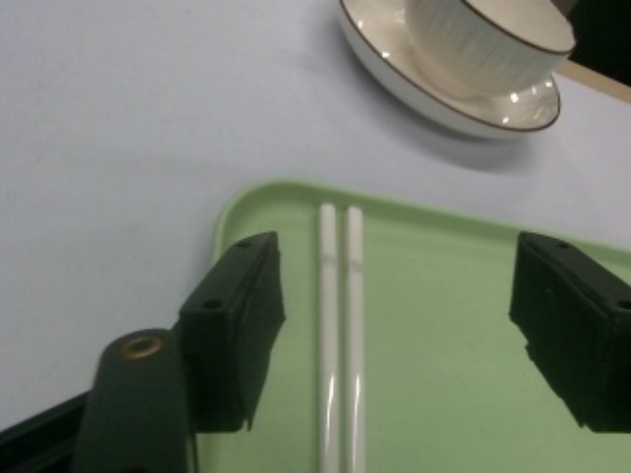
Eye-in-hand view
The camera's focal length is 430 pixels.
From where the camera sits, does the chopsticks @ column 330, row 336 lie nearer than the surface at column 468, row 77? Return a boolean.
True
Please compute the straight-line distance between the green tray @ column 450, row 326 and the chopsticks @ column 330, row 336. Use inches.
Measured in 3D, the distance from the green tray @ column 450, row 326 to the chopsticks @ column 330, row 336 is 2.3 inches.
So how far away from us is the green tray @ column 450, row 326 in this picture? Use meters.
Looking through the camera, the green tray @ column 450, row 326 is about 0.187 meters away.
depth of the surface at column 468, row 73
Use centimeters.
From where the picture was taken, the surface at column 468, row 73 is about 25.1 centimeters away.
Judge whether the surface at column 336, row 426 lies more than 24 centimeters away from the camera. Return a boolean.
False
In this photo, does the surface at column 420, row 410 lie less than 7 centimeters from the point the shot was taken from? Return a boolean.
False
